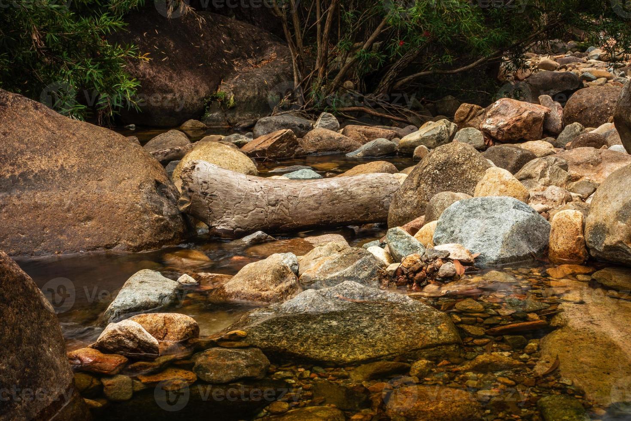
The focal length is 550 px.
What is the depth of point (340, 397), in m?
2.48
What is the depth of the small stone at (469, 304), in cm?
347.3
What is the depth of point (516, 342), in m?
2.93
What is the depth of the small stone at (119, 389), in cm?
260.9
